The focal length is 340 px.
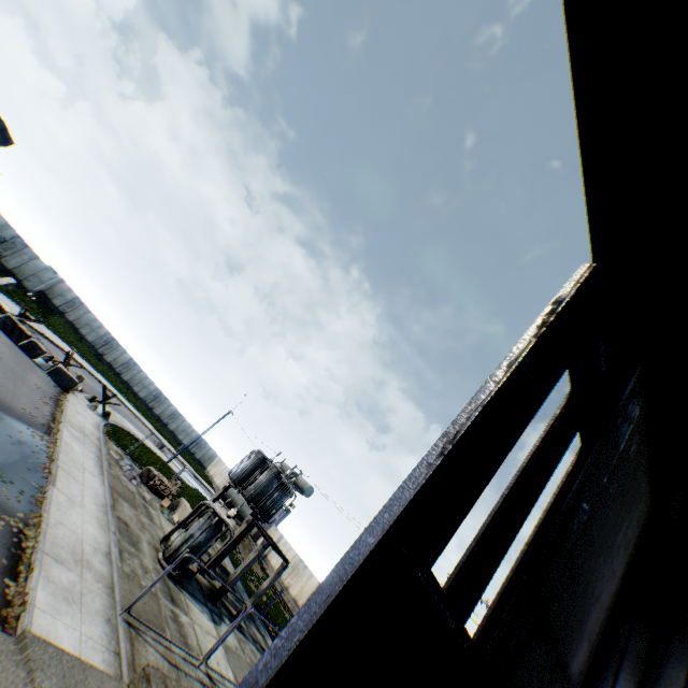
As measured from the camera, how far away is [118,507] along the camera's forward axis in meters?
15.5

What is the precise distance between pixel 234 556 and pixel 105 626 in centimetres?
2332

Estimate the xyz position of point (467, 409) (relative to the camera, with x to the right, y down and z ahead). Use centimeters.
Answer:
(157, 83, 438)

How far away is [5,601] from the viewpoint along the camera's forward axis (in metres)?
7.21

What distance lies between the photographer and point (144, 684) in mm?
8008

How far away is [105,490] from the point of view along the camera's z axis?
51.4 ft

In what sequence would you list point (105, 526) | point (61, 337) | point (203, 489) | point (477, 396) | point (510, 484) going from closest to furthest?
point (477, 396) < point (510, 484) < point (105, 526) < point (61, 337) < point (203, 489)

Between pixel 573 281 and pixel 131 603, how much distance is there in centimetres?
1378

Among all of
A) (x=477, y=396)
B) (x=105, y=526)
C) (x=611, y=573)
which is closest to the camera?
(x=477, y=396)

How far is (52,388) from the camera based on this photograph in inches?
820

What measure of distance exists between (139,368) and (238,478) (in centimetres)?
3882

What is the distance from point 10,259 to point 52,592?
40.1 metres

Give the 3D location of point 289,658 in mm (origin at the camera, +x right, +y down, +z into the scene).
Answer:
(-468, 2708, 2963)

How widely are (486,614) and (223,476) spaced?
58870 millimetres

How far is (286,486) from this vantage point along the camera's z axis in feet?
73.6

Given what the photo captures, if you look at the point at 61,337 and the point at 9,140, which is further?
the point at 61,337

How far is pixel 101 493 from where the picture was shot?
49.2ft

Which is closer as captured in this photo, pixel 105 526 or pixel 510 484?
pixel 510 484

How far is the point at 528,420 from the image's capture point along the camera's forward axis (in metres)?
5.21

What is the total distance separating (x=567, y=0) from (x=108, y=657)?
49.0 feet

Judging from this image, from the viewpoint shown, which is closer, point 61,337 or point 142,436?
point 142,436

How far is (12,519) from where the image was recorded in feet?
30.2

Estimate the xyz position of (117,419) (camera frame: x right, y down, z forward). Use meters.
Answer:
(-19.44, 6.51, 29.55)
